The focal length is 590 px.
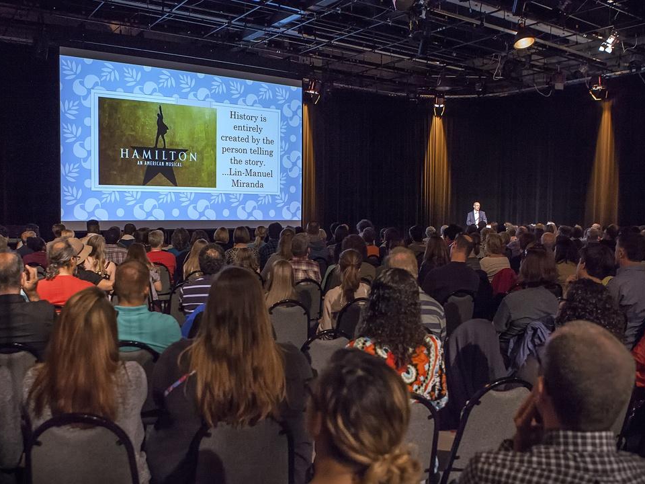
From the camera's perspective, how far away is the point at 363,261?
6.80 metres

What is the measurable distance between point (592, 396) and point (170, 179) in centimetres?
1088

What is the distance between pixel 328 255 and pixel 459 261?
3157 millimetres

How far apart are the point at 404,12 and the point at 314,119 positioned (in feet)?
17.2

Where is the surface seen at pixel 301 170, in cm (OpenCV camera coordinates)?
(-49, -165, 1361)

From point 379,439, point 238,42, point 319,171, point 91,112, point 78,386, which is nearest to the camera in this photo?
point 379,439

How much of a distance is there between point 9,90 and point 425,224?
472 inches

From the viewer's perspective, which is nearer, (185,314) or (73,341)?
(73,341)

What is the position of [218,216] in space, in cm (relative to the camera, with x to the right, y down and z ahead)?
(-217, -54, 1215)

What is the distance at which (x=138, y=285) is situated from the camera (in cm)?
321

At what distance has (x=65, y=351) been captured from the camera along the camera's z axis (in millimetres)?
2078

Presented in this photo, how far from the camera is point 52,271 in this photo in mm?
4335

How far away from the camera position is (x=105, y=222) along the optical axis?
10.9 m

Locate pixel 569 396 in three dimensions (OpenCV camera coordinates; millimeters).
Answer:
(552, 347, 1353)

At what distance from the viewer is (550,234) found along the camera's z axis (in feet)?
27.4

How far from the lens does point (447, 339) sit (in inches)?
145

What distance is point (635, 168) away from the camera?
15899 millimetres

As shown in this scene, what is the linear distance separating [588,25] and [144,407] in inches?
557

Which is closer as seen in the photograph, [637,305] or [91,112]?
[637,305]

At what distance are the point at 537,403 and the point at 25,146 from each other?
37.8ft

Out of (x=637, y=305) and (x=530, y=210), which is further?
(x=530, y=210)

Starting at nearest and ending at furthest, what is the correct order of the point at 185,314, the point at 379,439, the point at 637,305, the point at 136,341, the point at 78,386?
1. the point at 379,439
2. the point at 78,386
3. the point at 136,341
4. the point at 637,305
5. the point at 185,314

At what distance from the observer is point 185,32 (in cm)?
1239
